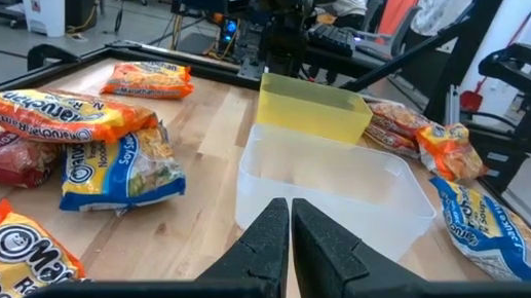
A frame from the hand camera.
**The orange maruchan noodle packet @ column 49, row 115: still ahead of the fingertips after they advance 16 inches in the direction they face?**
No

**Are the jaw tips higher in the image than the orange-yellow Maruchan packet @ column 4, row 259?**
Yes

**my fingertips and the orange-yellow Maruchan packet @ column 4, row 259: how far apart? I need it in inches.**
6.5

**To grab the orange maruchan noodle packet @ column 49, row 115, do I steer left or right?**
left

